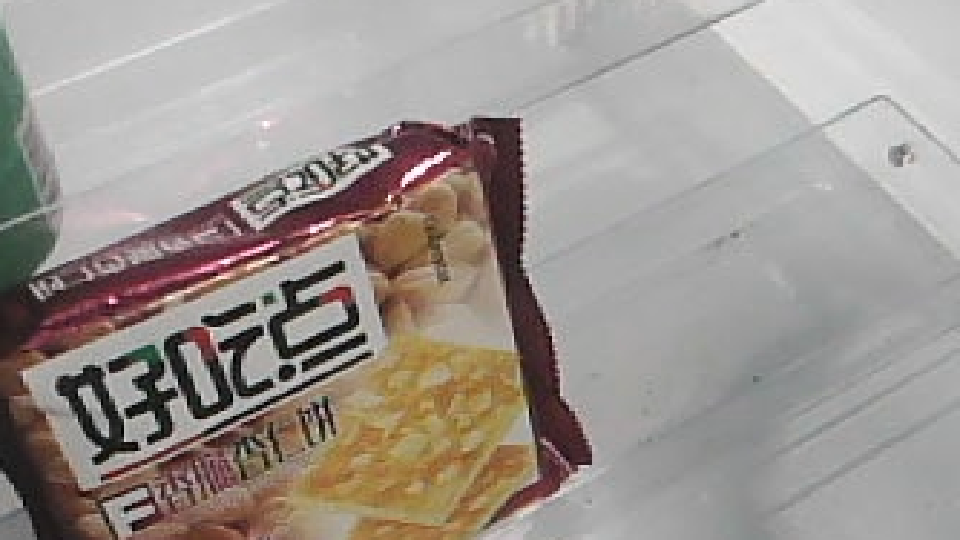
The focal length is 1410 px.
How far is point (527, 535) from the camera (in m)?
0.429
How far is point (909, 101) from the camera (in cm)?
54.0
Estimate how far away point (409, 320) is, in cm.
35.1
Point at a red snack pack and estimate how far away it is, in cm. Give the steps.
Position in the image: (245, 412)
Edges: (33, 519), (527, 280)
Apparent span = sqrt((527 - 33)**2 + (519 - 280)**2) = 549 px
Real span ~ 13.6 cm
Depth = focal length * real span / apparent span = 1410 * 13.6 / 549 = 34.9 cm
